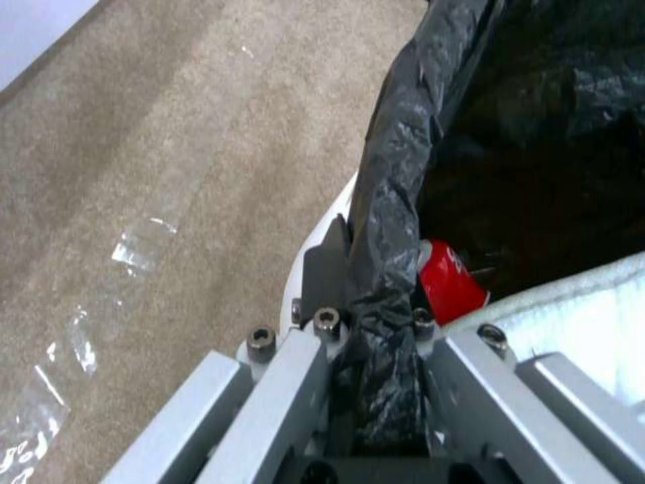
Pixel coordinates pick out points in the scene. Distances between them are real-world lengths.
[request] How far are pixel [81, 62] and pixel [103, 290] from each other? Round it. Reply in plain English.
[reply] The distance separating pixel [81, 62] and pixel [103, 290] is roughly 11 in.
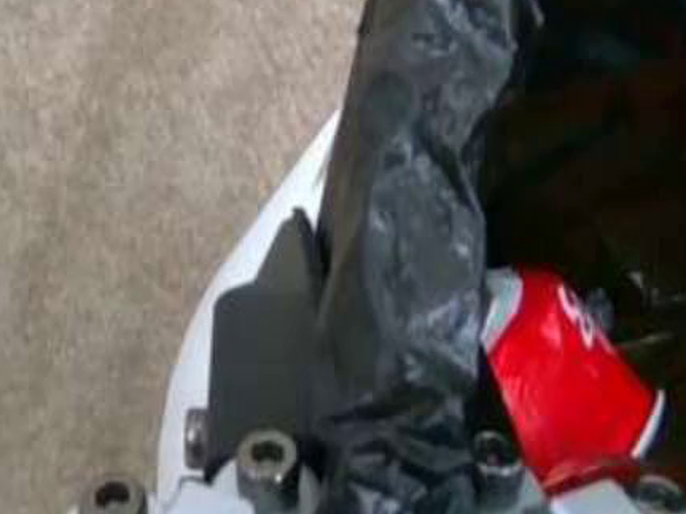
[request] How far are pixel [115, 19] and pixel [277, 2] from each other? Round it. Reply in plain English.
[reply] The distance separating pixel [115, 19] and pixel [277, 2] is roughly 5 in.
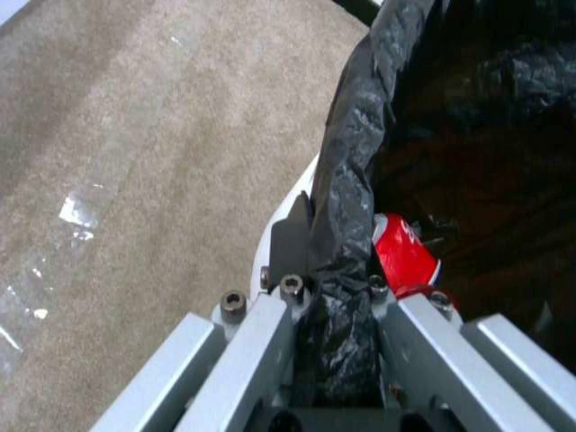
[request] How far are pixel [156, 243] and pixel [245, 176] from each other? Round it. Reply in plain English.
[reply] The distance separating pixel [156, 243] and pixel [245, 176] is roughly 7 in.
